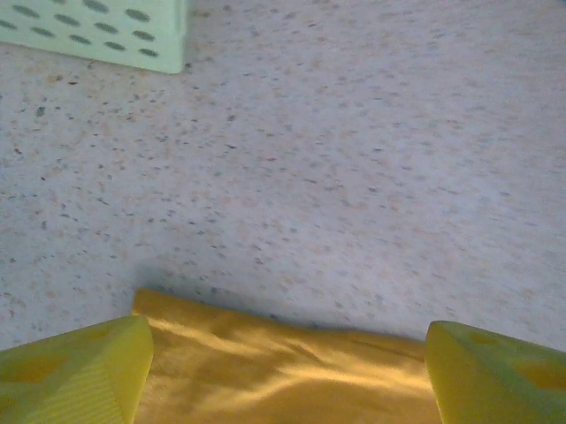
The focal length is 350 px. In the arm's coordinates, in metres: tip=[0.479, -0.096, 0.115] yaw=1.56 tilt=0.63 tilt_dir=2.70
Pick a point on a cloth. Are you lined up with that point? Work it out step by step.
Cloth: pixel (233, 367)
Spot straight below the gripper: (235, 291)
Error right in the image ≈ -0.002 m
Error up in the image ≈ -0.037 m
Image right, in the arm's axes = (cos(yaw), sin(yaw)) = (cos(1.56), sin(1.56)) = (0.011, 1.000)
Image up, in the arm's axes = (-sin(yaw), cos(yaw)) = (-1.000, 0.011)
Move = error right × image right + error up × image up = -0.002 × (0.011, 1.000) + (-0.037) × (-1.000, 0.011) = (0.037, -0.002) m
Target = tip + move = (0.479, -0.096) + (0.037, -0.002) = (0.516, -0.098) m
Distance to move = √(0.037² + (-0.002)²) = 0.037 m
Lined up (within 0.02 m)? 0.037 ≥ 0.02, so no
